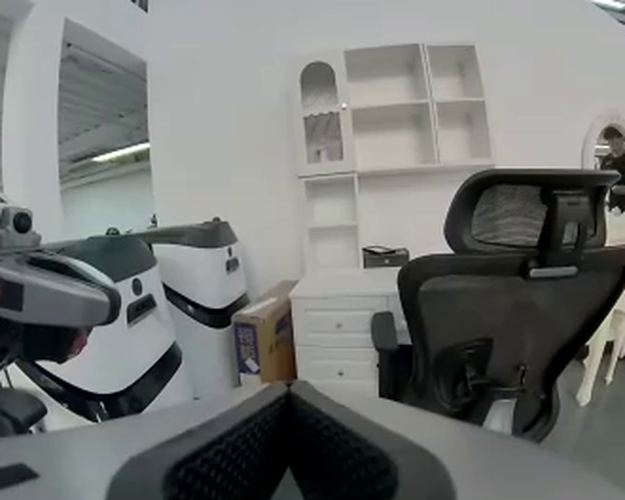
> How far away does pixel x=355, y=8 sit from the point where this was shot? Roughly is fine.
5 feet
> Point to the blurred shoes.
no blurred shoes in view
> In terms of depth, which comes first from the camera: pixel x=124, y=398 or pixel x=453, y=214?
pixel x=453, y=214
